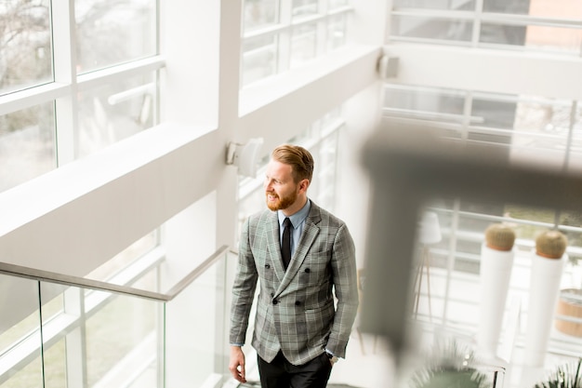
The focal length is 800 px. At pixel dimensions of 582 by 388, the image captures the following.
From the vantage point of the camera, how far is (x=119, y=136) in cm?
665

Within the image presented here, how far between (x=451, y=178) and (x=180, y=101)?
3.18 metres

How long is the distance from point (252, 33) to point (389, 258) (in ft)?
9.76

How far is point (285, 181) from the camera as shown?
3.29 metres

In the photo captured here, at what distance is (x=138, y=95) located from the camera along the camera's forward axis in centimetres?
681

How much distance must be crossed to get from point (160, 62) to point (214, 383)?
3.00 meters

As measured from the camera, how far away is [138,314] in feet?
13.2

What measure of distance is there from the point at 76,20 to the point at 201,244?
7.82 feet

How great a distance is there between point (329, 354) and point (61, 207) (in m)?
1.97

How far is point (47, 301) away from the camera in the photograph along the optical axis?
3.31 metres

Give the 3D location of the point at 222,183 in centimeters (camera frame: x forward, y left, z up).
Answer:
(738, 63, 9)

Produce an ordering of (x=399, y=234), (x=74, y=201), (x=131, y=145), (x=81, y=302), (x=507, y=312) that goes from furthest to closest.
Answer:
(x=507, y=312), (x=399, y=234), (x=131, y=145), (x=74, y=201), (x=81, y=302)

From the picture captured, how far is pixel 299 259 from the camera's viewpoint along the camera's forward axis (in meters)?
3.43

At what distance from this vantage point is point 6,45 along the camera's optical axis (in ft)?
16.6

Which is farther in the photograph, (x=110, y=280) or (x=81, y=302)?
(x=110, y=280)

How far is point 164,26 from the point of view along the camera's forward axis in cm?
691

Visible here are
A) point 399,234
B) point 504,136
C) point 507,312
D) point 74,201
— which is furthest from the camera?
point 504,136

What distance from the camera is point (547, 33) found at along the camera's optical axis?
1328 centimetres

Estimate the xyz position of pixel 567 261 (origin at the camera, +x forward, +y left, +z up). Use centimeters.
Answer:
(1209, -416, -102)

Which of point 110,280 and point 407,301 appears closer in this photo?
point 110,280

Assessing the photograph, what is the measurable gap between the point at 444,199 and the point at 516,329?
10.7ft

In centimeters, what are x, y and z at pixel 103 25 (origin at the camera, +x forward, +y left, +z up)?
(620, 145, 130)
